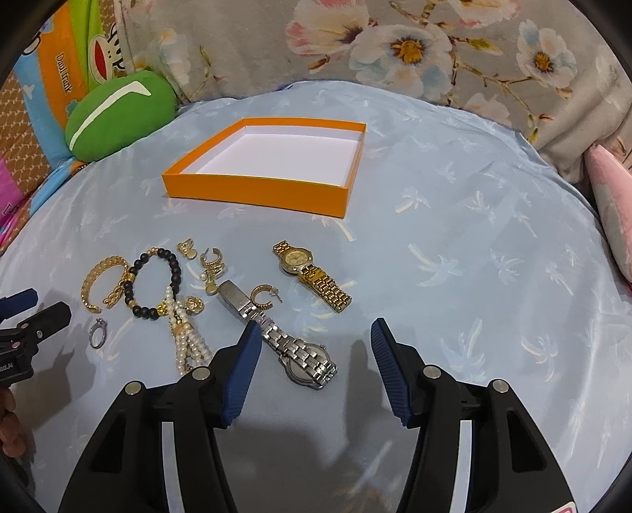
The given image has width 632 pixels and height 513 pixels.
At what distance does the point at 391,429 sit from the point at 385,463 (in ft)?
0.063

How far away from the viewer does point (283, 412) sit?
0.109 m

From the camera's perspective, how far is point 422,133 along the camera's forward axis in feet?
1.130

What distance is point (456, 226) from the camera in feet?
0.688

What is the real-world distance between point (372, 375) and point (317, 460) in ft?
0.184

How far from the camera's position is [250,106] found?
43.3cm

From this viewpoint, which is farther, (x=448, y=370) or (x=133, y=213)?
(x=133, y=213)

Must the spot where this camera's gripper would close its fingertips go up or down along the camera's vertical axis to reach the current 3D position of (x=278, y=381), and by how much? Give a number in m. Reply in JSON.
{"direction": "down", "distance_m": 0.027}

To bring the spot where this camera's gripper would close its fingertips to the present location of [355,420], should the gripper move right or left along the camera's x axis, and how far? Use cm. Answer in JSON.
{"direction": "right", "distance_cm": 1.9}

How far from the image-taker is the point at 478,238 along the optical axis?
7.87 inches

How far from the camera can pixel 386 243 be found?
193 mm

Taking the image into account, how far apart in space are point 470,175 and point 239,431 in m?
0.371

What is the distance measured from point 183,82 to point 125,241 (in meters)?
0.565

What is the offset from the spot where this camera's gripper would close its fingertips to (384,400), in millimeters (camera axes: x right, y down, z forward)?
(35, 36, -16)

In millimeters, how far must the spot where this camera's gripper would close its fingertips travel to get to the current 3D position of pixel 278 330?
26

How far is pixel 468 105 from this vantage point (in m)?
0.382

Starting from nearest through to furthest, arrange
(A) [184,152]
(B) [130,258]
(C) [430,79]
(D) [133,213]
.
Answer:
(B) [130,258], (D) [133,213], (A) [184,152], (C) [430,79]

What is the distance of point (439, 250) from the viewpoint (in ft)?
0.618

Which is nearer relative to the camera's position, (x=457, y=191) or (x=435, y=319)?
(x=435, y=319)

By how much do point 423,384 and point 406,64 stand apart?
0.553 metres

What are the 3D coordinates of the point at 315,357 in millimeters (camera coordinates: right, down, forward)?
(-1, 49, 125)

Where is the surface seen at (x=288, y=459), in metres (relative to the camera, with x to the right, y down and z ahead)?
(-0.014, 0.096, 0.092)

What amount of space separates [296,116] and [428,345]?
43.2cm

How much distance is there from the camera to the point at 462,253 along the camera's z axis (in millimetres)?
187

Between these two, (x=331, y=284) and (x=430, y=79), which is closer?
(x=331, y=284)

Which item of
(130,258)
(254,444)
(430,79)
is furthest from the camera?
(430,79)

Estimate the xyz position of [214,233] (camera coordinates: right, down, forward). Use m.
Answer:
(-0.090, -0.028, 0.199)
